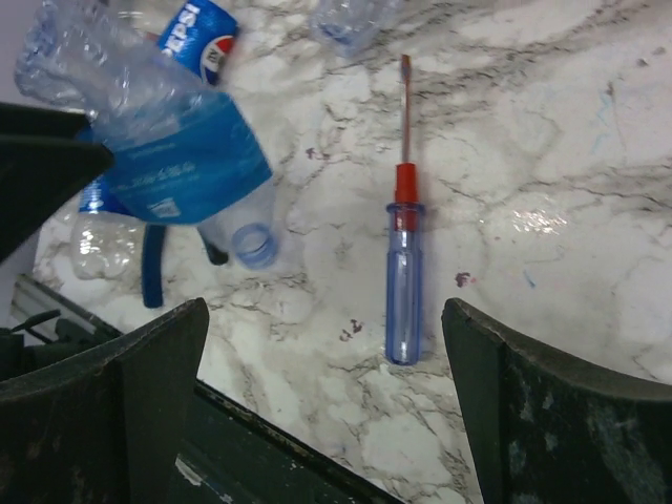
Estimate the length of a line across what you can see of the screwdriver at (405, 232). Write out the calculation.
Actual span: about 20.0 cm
Opposite edges: (404, 364), (407, 56)
Span in the image = sqrt((407 - 404)^2 + (364 - 56)^2) = 308 px
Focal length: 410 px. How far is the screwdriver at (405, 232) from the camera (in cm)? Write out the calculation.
Depth = focal length * actual span / span in the image = 410 * 20.0 / 308 = 26.6 cm
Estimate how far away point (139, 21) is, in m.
0.501
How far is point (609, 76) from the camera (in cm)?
20.5
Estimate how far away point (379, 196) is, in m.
0.277
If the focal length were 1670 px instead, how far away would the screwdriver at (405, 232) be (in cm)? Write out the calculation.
Depth = focal length * actual span / span in the image = 1670 * 20.0 / 308 = 108.4 cm
